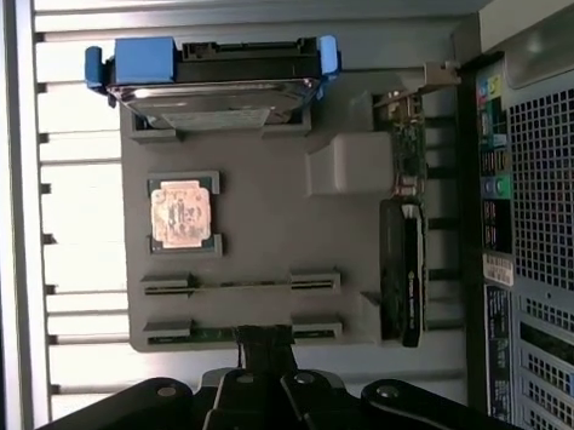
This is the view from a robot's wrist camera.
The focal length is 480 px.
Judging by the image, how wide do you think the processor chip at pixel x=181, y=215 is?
1.7 in
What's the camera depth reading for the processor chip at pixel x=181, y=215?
13.8 in
